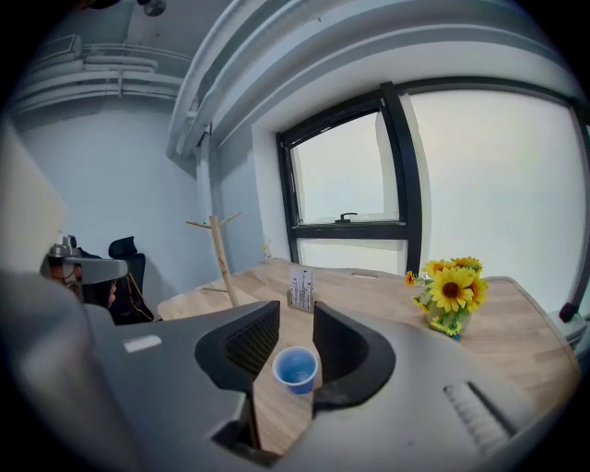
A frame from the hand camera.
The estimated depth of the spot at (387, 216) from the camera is 0.791 m.
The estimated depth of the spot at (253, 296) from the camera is 0.542 m.
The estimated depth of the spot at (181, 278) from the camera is 1.376 m.
